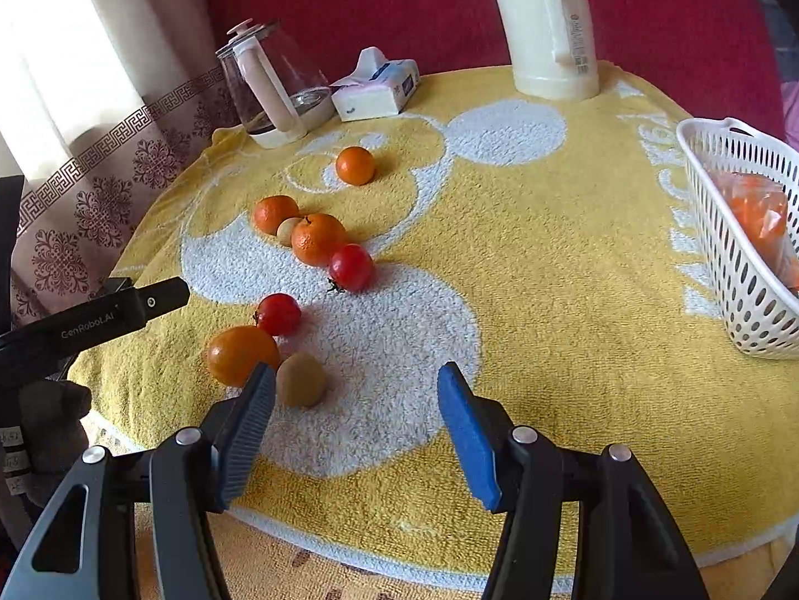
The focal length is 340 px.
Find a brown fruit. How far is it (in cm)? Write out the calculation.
Pixel: (302, 379)
Opposite edges: (302, 351), (302, 408)
Span in the image = 408 − 351 = 57 px
Physical span ≈ 3.0 cm
Distance from the camera = focal length × physical span / span in the image = 340 × 3.0 / 57 = 17.9 cm
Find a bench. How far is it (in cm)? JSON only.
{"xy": [551, 276], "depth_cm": 17.6}
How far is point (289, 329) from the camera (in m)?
0.212
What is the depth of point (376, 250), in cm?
24.6
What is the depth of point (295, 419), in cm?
17.1
